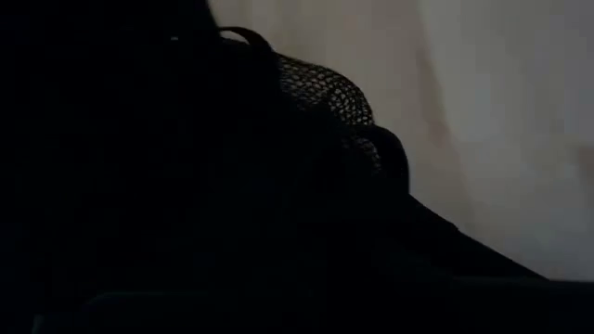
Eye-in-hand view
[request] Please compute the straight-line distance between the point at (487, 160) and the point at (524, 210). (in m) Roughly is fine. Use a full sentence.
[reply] Measured in 3D, the distance from the point at (487, 160) to the point at (524, 210) is 0.02 m.
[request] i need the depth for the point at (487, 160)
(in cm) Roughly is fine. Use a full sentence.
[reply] The depth of the point at (487, 160) is 12 cm.
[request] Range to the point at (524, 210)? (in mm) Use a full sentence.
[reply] Seen from the camera, the point at (524, 210) lies at a depth of 112 mm.
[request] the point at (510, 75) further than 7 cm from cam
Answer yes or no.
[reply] yes
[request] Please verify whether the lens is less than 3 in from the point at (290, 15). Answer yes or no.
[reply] no
